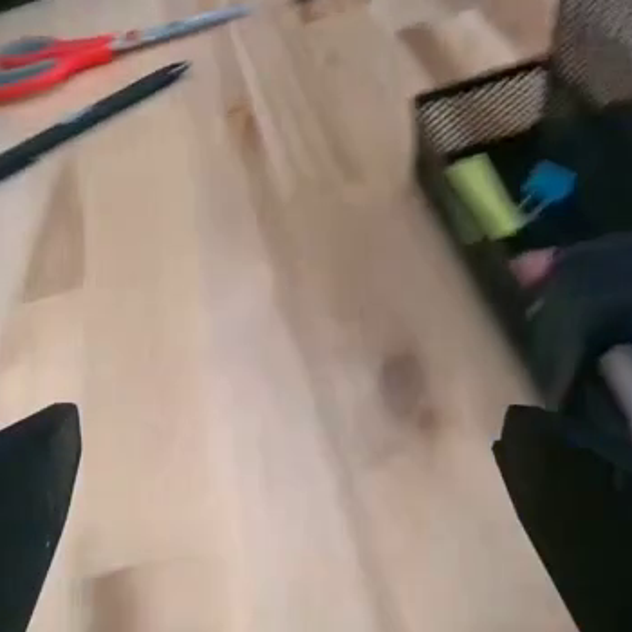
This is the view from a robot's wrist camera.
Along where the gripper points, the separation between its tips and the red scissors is 331 mm.
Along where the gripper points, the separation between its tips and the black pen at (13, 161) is 245 mm.
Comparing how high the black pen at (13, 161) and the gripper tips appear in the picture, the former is higher.
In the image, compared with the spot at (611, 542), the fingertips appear higher.
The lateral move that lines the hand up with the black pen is 139 mm to the left.
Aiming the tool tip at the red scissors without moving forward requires 144 mm to the left and 84 mm up.
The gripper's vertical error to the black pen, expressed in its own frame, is 27 mm up.
